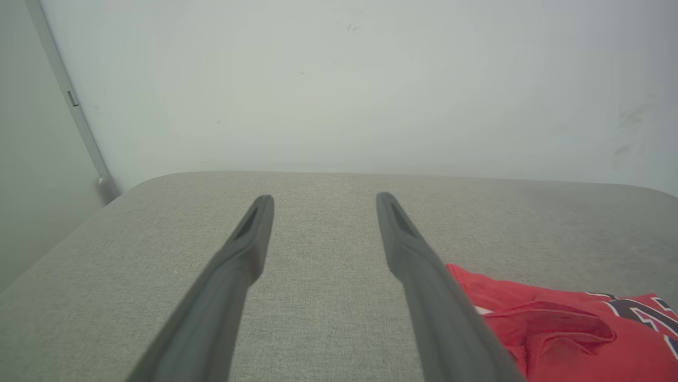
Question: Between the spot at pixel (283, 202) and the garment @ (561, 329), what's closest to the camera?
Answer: The garment @ (561, 329) is in front.

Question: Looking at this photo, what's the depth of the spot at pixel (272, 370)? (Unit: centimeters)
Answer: Its depth is about 19.9cm.

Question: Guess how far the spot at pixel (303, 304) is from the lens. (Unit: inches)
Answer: About 9.7in from the camera.

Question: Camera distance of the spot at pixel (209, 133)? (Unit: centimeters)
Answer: 66.2cm or so.

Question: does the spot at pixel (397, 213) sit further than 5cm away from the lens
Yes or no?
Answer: yes

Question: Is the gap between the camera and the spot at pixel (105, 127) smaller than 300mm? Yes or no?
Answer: no

